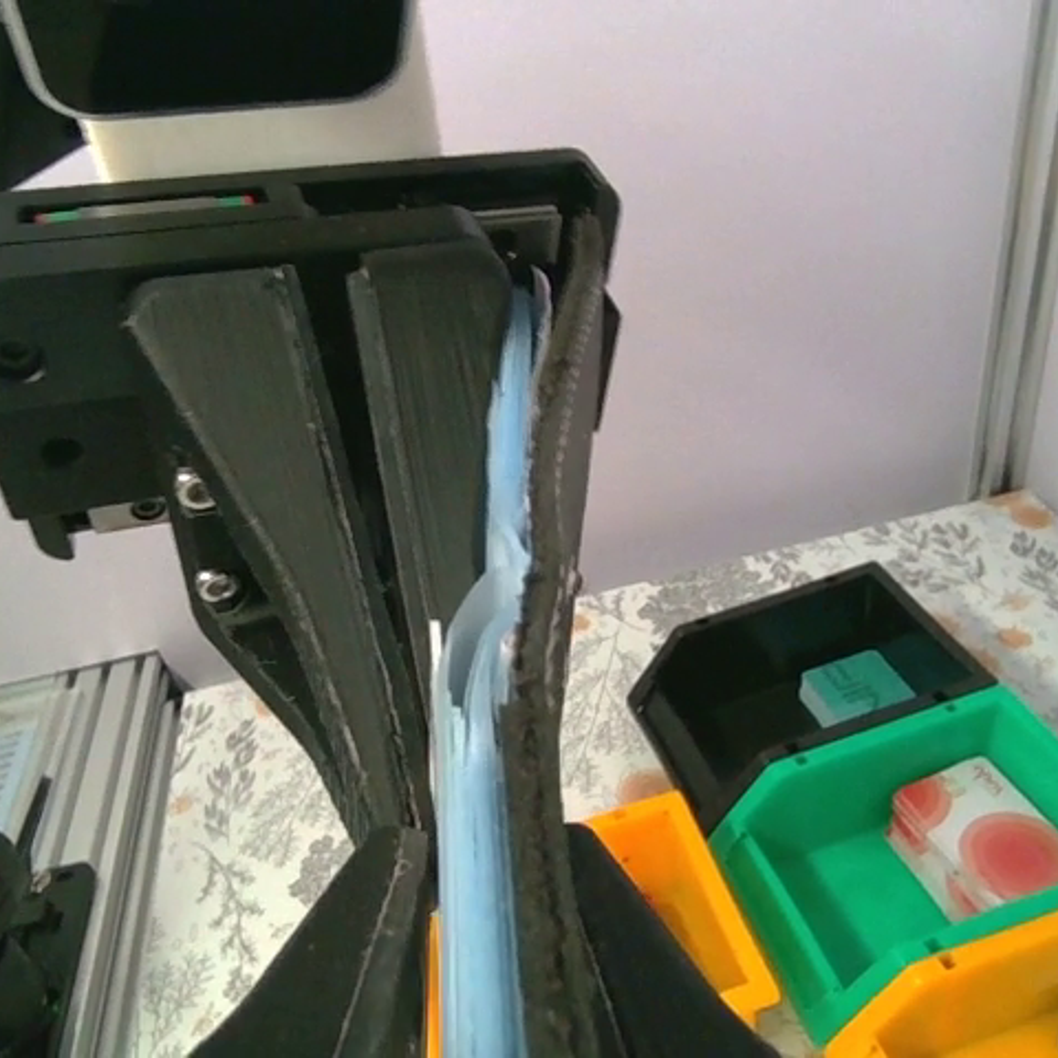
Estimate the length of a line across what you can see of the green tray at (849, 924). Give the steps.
Real span: about 11.5 cm
Edge pixels: (882, 728), (987, 935)
Span in pixels = sqrt((987 - 882)^2 + (935 - 728)^2) = 232 px
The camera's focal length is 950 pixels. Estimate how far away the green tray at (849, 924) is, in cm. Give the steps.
Distance = focal length * real span / span in pixels = 950 * 11.5 / 232 = 47.1 cm
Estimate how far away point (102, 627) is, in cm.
78.5
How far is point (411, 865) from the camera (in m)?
0.082
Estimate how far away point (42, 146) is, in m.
0.190
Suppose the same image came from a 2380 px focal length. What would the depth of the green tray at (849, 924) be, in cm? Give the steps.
Distance = focal length * real span / span in pixels = 2380 * 11.5 / 232 = 118.0 cm
